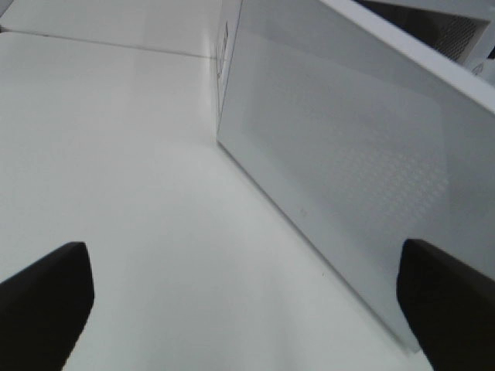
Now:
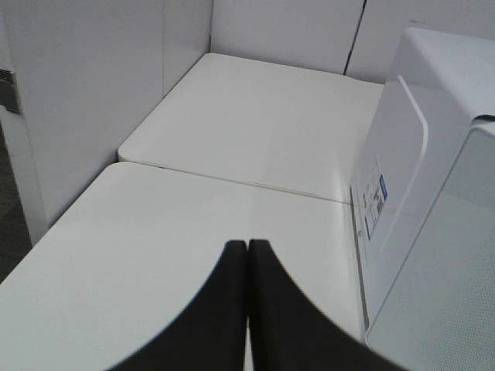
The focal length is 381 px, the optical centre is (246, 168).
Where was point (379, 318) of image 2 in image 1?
[221, 115]
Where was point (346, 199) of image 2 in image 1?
[212, 55]
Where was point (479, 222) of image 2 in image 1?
[258, 26]
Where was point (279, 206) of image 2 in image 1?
[157, 62]
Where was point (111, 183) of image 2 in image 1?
out of view
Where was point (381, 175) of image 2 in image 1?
[226, 21]
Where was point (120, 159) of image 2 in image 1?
[3, 30]
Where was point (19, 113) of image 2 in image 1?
out of view
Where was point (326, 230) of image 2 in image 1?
[195, 77]
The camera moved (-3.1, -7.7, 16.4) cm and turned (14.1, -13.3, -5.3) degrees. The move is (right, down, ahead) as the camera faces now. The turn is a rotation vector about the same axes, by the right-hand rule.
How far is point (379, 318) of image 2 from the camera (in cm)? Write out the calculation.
Match in image 1: (221, 115)
Lens distortion: small
With the camera's turn undone = (221, 115) rotated by (-14.1, 13.3, 5.3) degrees = (311, 212)
Parallax in y = 212 - 318 = -106 px
Pixels from centre = 212 - 168 = 44 px
Depth = (focal length · move down - pixels from centre · move ahead) / parallax = (381 · (-7.7) - 44 · 16.4) / (-106) = (-2933.7 - 721.6) / (-106) = -3655.3 / (-106) = 34.5 cm
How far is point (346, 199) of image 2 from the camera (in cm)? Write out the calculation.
Match in image 1: (212, 55)
Lens distortion: small
With the camera's turn undone = (212, 55) rotated by (-14.1, 13.3, 5.3) degrees = (307, 153)
Parallax in y = 153 - 199 = -46 px
Pixels from centre = 153 - 168 = -15 px
Depth = (focal length · move down - pixels from centre · move ahead) / parallax = (381 · (-7.7) - (-15) · 16.4) / (-46) = (-2933.7 - (-246)) / (-46) = -2687.7 / (-46) = 58.4 cm
